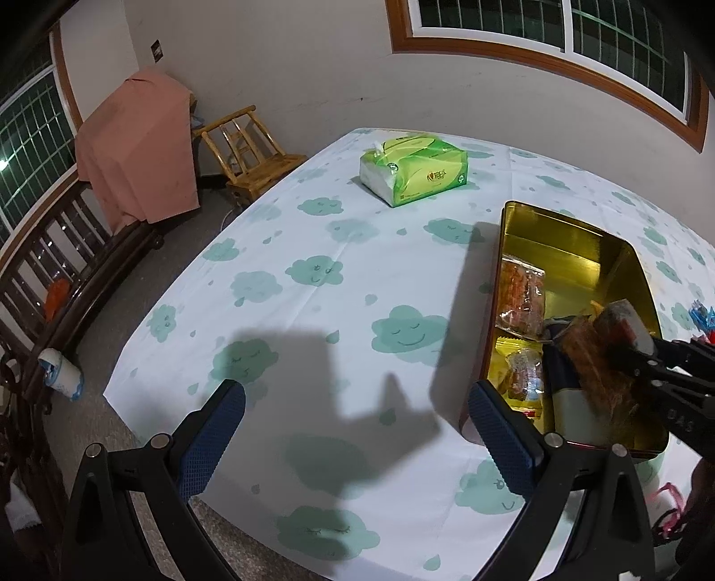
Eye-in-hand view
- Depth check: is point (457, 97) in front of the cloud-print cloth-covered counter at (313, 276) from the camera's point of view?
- Nope.
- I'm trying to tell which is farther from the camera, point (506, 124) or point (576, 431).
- Point (506, 124), by depth.
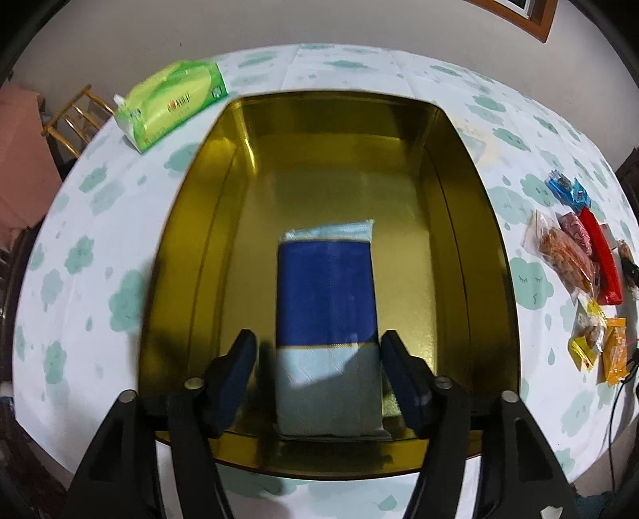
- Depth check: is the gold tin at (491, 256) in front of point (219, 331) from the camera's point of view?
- Yep.
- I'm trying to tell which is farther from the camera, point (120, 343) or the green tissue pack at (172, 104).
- The green tissue pack at (172, 104), by depth.
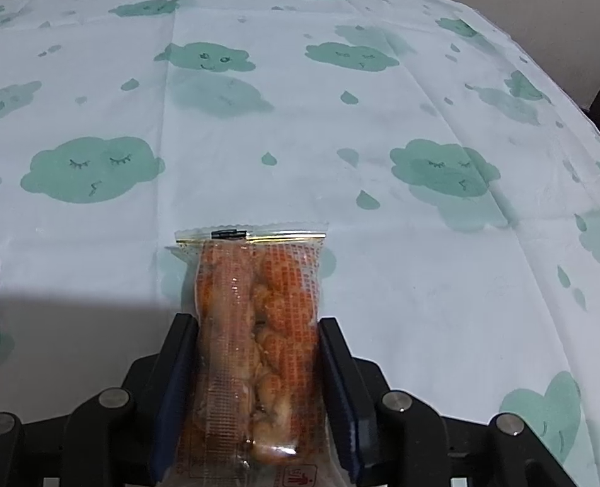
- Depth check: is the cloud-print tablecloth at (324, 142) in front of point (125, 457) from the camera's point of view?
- Nope.
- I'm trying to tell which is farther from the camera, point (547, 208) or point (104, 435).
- Point (547, 208), by depth.
